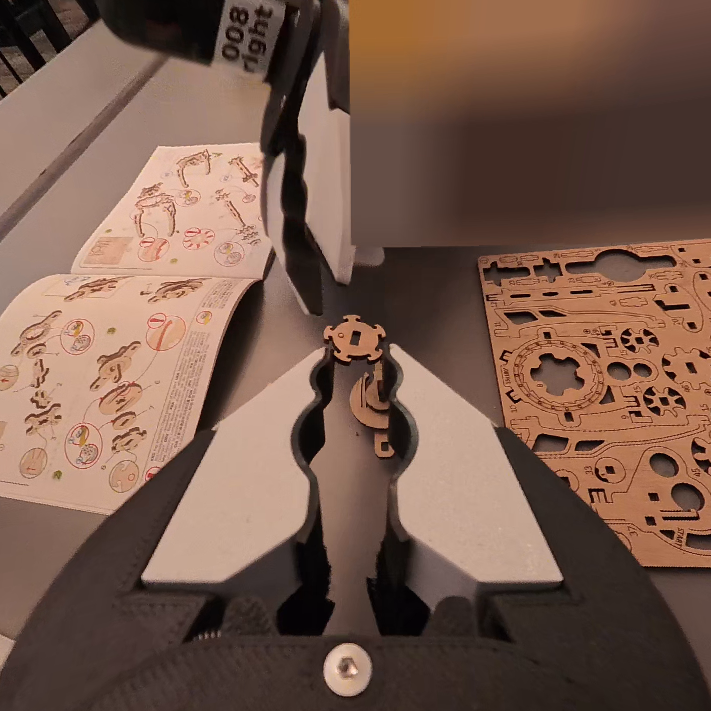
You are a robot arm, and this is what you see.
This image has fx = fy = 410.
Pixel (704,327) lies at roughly 19.4 cm from the camera.
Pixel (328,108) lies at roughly 16.2 cm from the camera.
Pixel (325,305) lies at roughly 24.0 cm from the camera.
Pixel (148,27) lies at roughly 19.8 cm from the camera.
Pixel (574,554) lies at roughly 6.4 cm from the camera.
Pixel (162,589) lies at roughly 6.2 cm from the camera.
